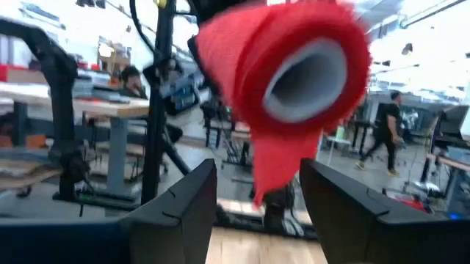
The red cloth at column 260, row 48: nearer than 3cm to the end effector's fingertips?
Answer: No.
